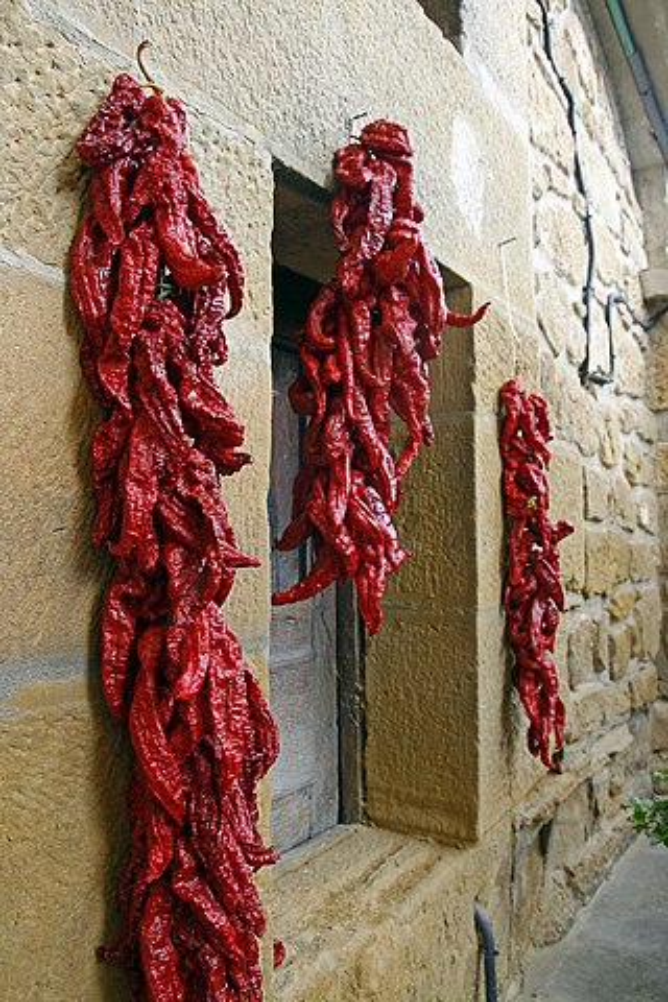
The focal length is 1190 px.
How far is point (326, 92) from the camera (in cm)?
141.1
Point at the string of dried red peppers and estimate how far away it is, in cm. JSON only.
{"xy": [364, 372], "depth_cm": 136.9}
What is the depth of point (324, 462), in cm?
135.1
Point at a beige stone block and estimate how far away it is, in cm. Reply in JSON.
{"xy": [424, 725], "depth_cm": 170.5}
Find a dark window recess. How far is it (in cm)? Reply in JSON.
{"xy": [307, 631], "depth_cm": 175.9}
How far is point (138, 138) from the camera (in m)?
1.118
